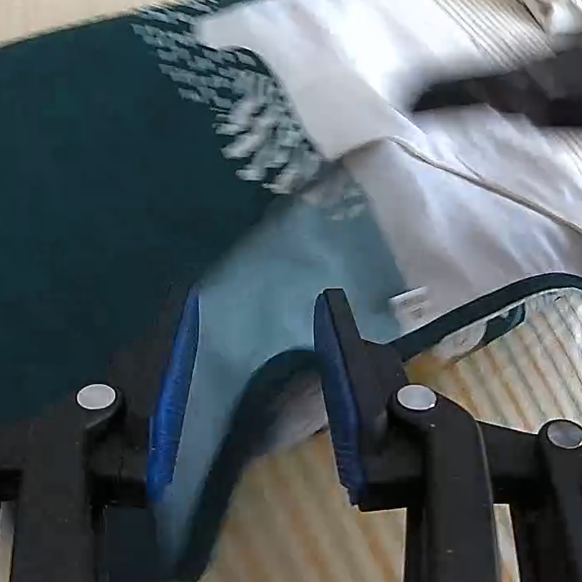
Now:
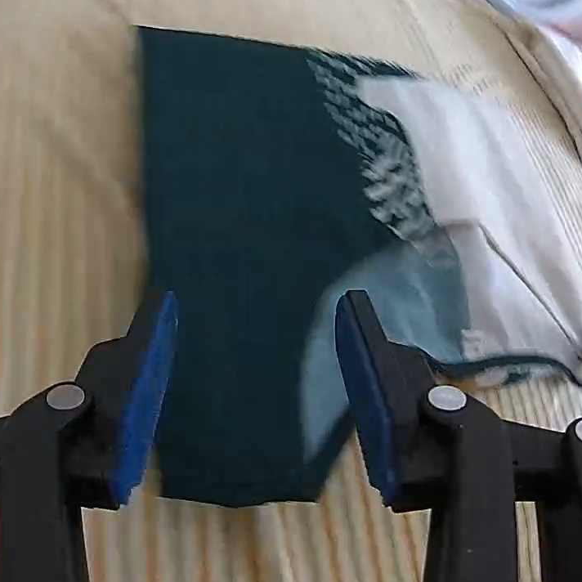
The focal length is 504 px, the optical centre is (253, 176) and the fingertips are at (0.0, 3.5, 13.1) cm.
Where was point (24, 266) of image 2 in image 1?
out of view
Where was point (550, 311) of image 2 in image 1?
[538, 209]
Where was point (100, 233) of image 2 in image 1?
out of view
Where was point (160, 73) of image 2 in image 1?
out of view
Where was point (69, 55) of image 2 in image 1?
out of view
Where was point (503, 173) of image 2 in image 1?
[424, 66]
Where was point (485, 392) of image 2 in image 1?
[454, 368]
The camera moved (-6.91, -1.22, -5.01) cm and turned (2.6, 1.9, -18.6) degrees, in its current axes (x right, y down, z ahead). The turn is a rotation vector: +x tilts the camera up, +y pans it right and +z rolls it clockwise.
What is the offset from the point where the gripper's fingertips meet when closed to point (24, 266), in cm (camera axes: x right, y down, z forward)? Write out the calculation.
Same point in image 1: out of view, so can't triangulate
Depth by eye: about 16.8 cm
Right of the camera: about -8.3 cm
Down from the camera: about 3.3 cm
From the fingertips = (right, down, depth) - fingertips = (-8.3, 3.3, 16.8) - (0.0, 3.5, 13.1) = (-8.3, -0.2, 3.7) cm
Between the fingers? no
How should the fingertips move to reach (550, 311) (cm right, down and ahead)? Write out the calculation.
Same point in image 1: (538, 209)
Lens distortion: too large to triangulate
Depth by eye: about 24.8 cm
Right of the camera: about 17.2 cm
Down from the camera: about 7.9 cm
From the fingertips = (right, down, depth) - fingertips = (17.2, 7.9, 24.8) - (0.0, 3.5, 13.1) = (17.2, 4.4, 11.7) cm
Between the fingers? no
